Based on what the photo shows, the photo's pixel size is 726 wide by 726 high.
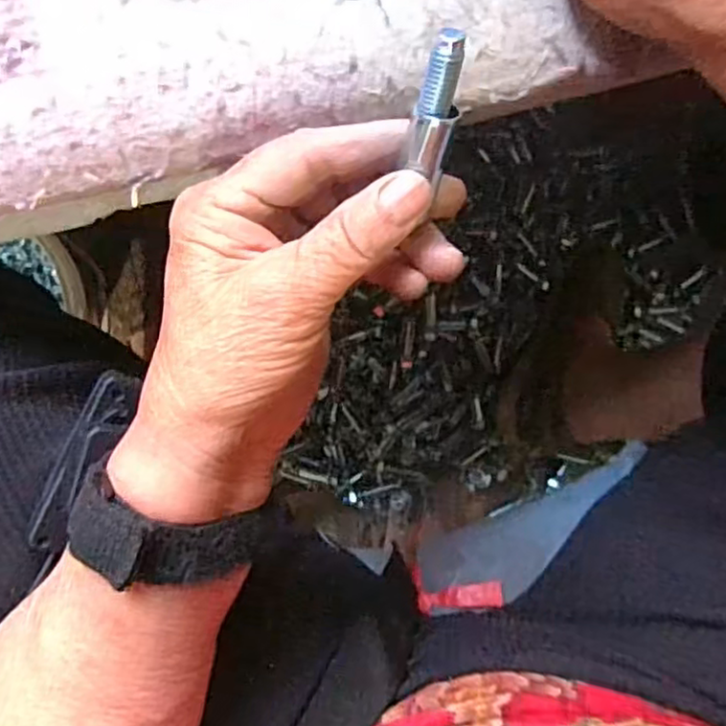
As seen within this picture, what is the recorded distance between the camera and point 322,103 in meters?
0.222

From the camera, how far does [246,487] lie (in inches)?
9.04

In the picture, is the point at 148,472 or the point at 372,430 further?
the point at 372,430

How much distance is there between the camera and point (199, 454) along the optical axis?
20.6cm

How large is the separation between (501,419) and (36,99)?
0.557 m

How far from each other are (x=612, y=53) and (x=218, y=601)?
240 mm

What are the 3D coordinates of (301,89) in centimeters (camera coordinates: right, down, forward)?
(-2.2, -9.5, 21.9)

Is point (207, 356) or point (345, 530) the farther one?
point (345, 530)

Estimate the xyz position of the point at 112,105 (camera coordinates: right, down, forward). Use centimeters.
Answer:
(-8.6, -8.9, 21.1)

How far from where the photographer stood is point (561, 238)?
0.724m

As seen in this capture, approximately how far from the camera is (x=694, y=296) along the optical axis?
0.755m

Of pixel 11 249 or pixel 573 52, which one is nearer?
pixel 573 52

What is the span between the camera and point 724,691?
0.359 meters

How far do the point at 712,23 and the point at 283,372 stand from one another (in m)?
0.161

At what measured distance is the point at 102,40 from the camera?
21.1cm

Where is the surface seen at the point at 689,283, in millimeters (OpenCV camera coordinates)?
(342, -91, 755)

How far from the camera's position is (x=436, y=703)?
1.066ft

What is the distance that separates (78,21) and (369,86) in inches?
4.17

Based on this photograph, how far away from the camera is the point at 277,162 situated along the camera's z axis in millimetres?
197

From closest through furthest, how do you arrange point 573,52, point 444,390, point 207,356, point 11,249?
point 207,356, point 573,52, point 11,249, point 444,390

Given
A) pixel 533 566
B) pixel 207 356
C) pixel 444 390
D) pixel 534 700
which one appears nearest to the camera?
pixel 207 356

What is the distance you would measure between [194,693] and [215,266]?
16.0 cm

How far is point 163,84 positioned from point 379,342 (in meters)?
0.431
